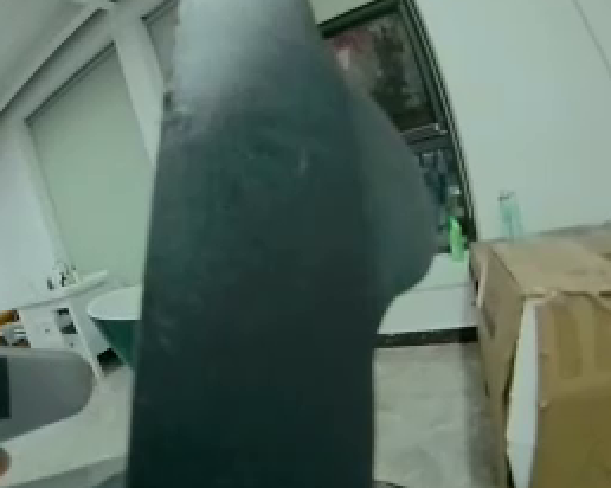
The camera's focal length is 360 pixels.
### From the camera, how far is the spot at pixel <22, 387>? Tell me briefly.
0.08 m or so.

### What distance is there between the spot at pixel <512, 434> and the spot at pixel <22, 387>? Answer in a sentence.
It's about 1.02 m.

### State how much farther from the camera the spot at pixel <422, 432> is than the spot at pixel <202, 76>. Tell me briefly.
Something like 1.25 m.

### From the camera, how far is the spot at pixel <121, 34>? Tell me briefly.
Depth: 2.18 m.

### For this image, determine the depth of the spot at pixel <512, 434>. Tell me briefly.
0.79 m from the camera.

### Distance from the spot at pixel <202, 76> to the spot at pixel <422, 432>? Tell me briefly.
1.54 m

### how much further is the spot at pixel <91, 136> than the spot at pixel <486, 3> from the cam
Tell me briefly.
Approximately 1.06 m.

